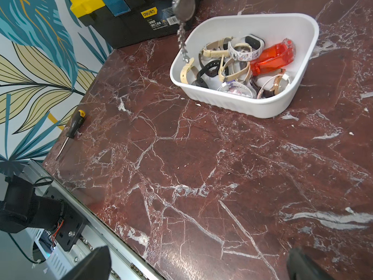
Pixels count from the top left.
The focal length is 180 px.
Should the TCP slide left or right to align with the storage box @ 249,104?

right

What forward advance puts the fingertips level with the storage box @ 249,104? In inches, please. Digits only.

8.7

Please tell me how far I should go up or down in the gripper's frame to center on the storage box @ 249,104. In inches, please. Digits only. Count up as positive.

0.9

